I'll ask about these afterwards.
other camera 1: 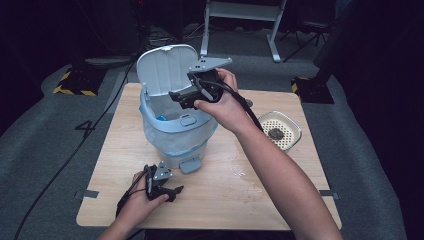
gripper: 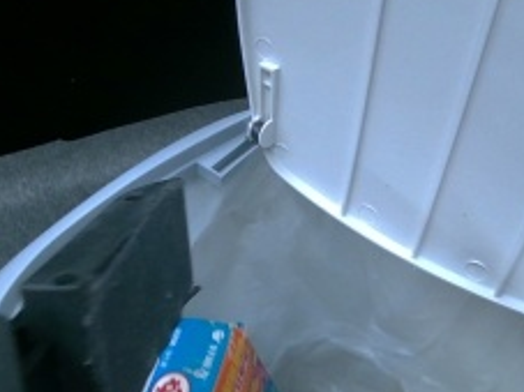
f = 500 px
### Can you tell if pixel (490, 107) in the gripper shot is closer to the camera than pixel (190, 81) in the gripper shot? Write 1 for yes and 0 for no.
1

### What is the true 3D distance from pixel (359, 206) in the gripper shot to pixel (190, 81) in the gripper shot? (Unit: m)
1.212

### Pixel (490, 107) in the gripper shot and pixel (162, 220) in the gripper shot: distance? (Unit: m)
0.101

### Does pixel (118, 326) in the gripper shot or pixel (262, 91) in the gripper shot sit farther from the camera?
pixel (262, 91) in the gripper shot

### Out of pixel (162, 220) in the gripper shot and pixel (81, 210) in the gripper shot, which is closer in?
pixel (162, 220) in the gripper shot

